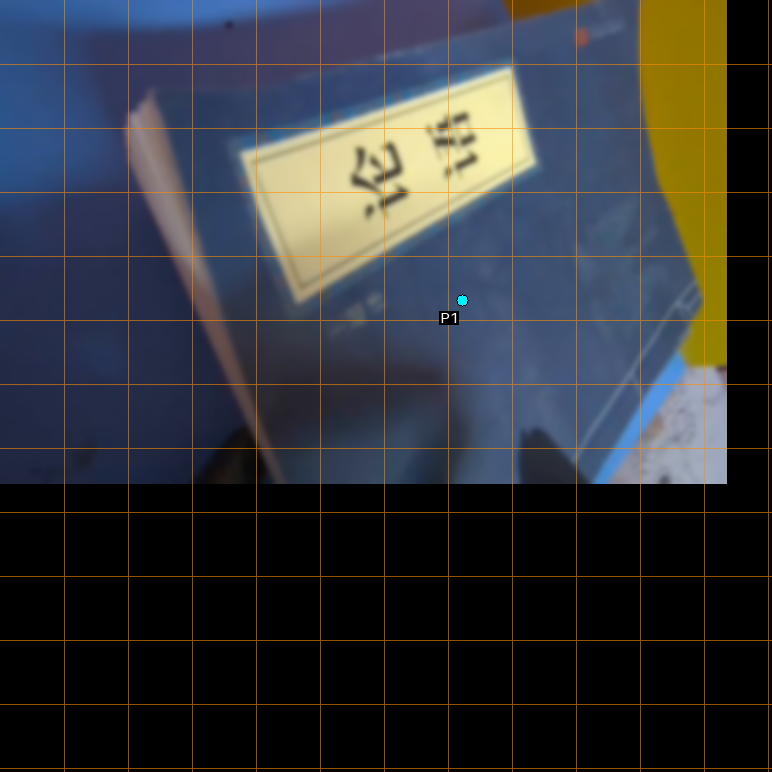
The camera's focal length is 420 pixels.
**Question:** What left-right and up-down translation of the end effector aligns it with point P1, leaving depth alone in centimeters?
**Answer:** 2.0 cm to the right / 1.9 cm up

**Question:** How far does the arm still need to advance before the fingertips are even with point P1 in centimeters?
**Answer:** 2.7 cm

